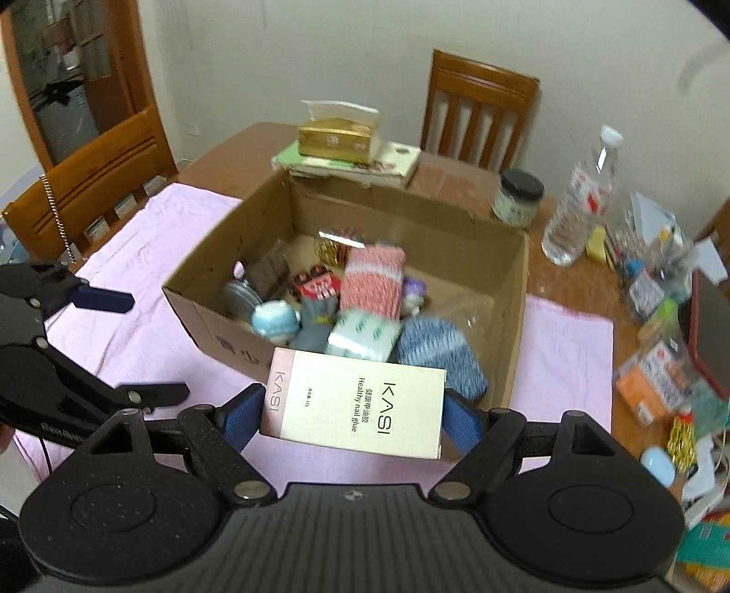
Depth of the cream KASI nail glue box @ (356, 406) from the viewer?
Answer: 121 mm
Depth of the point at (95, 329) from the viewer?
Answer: 347 mm
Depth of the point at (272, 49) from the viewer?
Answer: 1135 mm
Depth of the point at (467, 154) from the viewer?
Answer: 1134 mm
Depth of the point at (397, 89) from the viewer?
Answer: 1107 mm
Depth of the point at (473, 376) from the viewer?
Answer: 254 mm
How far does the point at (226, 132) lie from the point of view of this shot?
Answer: 1610 mm
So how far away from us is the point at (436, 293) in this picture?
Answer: 397 mm
